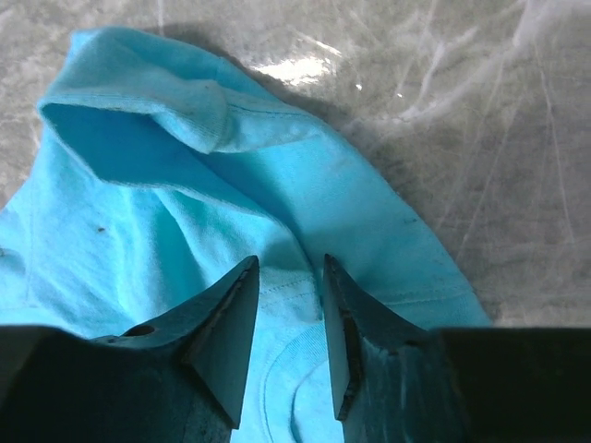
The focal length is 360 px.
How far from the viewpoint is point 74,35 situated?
0.425 feet

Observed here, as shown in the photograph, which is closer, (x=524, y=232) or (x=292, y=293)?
(x=524, y=232)

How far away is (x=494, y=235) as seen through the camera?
0.412 feet

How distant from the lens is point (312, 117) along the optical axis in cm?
11.7

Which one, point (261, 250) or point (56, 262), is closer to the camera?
point (261, 250)

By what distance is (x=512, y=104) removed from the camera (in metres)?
0.108

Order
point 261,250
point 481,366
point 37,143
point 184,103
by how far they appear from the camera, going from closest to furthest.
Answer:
point 481,366, point 184,103, point 261,250, point 37,143

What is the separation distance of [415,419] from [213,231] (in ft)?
0.417

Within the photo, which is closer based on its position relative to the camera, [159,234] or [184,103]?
[184,103]

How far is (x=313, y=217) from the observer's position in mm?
138

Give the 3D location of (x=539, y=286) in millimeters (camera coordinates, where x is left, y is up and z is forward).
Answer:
(-84, -24, 128)

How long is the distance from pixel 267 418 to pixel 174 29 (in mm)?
198

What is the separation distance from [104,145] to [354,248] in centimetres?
9.4

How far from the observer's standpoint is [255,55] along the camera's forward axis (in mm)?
126

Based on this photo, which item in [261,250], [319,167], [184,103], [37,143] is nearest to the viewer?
[184,103]

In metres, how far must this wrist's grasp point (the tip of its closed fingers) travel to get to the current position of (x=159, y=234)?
0.061

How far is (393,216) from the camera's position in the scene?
0.129m

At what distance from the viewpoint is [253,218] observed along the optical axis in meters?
0.143

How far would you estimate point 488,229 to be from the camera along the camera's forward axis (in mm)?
125

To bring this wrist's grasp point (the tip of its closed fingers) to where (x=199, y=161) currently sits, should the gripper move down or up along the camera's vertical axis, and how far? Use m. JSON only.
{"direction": "up", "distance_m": 0.041}

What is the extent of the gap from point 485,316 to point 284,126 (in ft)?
0.338

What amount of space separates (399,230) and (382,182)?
19mm

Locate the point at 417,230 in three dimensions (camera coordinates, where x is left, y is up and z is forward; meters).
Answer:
(-0.041, -0.004, 0.130)

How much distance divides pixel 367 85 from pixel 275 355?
131 mm

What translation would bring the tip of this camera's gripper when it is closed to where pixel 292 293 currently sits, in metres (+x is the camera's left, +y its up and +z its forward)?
(-0.001, -0.012, 0.003)

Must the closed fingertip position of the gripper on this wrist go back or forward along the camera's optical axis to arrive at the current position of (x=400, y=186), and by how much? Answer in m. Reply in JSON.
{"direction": "back", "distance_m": 0.020}

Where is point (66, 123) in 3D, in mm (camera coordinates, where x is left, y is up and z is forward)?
(71, 29, 109)
